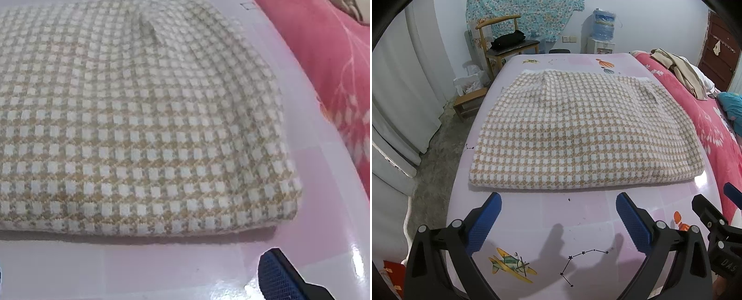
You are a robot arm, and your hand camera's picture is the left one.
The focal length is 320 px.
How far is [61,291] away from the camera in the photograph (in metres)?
0.185

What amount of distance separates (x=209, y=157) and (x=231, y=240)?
0.063 m

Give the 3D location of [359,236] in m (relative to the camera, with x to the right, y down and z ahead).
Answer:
(0.144, 0.067, 0.230)

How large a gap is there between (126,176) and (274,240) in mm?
118

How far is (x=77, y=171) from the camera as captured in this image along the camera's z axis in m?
0.203

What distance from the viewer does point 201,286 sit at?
0.659 ft

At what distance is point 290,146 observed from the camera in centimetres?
27.0

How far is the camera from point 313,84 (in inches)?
13.88

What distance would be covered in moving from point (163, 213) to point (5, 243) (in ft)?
0.381

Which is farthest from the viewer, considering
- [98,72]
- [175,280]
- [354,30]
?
[354,30]

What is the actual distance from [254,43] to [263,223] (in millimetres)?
228

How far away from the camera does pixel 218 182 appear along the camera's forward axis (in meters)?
0.229

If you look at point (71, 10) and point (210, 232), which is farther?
point (71, 10)

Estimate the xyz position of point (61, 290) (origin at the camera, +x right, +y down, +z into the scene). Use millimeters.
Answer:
(-78, 92, 185)

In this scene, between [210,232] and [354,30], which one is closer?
[210,232]

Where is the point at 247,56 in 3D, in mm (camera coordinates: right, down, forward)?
(58, -84, 281)

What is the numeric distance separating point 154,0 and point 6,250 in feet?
0.980

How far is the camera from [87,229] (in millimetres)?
200

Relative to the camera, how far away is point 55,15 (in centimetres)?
29.1

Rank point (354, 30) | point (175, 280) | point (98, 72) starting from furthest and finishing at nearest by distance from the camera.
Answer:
point (354, 30) → point (98, 72) → point (175, 280)

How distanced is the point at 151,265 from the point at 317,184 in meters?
0.147

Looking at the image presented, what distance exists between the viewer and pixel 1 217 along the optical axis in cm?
18.8

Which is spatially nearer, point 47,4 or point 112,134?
point 112,134
